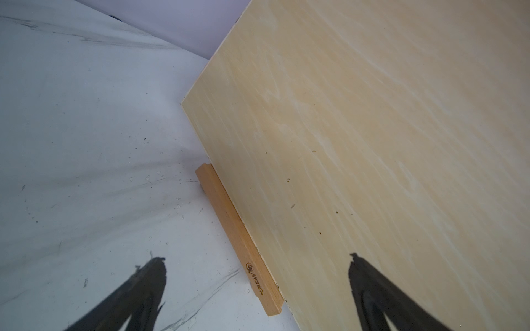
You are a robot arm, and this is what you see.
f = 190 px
* **the board located at x=356, y=108 horizontal side vs hand:** right
* **the board located at x=356, y=108 axial distance ahead of gripper (millimetres):** 104
* **the board located at x=356, y=108 vertical displacement from gripper boresight, wrist camera (millimetres; positive means up):** 54
